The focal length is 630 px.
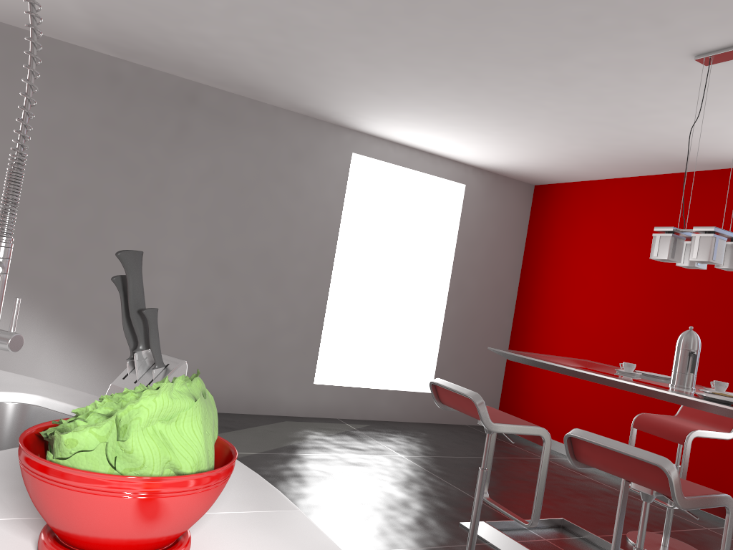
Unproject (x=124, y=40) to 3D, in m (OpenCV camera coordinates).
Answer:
(-1.64, -1.59, 4.30)

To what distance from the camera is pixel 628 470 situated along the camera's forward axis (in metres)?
2.05

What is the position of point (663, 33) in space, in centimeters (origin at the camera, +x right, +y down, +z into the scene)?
(137, -112, 294)

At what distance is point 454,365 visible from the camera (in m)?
6.41

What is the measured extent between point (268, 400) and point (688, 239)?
142 inches

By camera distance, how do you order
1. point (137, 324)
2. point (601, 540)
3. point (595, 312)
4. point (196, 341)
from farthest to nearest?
point (595, 312), point (196, 341), point (601, 540), point (137, 324)

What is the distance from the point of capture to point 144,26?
3.96 m

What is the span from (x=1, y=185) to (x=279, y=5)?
2.47 metres

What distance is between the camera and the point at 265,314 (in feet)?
17.7

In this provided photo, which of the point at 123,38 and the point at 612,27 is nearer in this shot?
the point at 612,27

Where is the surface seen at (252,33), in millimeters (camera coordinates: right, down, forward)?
(-680, -1440, 3783)

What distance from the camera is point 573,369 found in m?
3.02

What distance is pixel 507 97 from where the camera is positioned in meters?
4.16

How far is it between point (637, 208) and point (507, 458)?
2471 millimetres

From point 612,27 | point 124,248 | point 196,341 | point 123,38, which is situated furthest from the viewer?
point 196,341

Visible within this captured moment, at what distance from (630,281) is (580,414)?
4.21ft

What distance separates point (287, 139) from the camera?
213 inches

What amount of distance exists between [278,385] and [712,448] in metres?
3.44

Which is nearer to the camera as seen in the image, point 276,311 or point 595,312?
point 276,311

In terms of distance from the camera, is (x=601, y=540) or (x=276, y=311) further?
(x=276, y=311)

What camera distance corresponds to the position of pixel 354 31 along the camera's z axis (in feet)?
11.5

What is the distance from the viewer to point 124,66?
15.6ft

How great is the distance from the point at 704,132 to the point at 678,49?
4.45 feet
